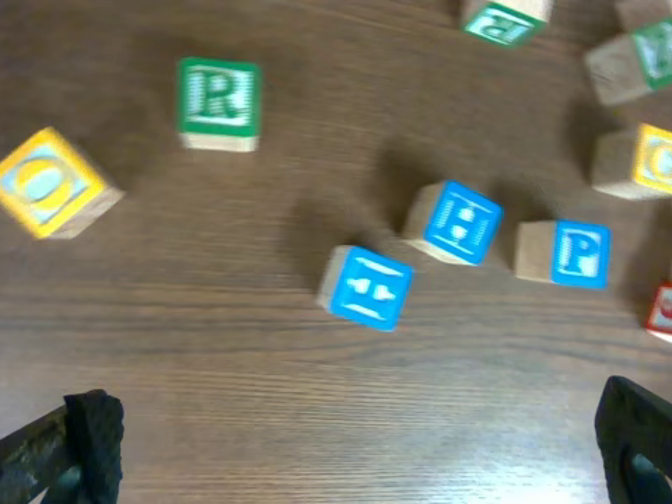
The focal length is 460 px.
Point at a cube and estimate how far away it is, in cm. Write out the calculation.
Pixel: (46, 184)
Edges: (19, 220), (84, 155)
Size in the image = √((84 - 19)² + (220 - 155)²) = 92 px
Physical size ≈ 3.3 cm
Depth = focal length · physical size / size in the image = 460 · 3.3 / 92 = 16.5 cm
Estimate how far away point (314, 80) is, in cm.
22.1
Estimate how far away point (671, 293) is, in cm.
25.6
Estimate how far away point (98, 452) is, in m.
0.085
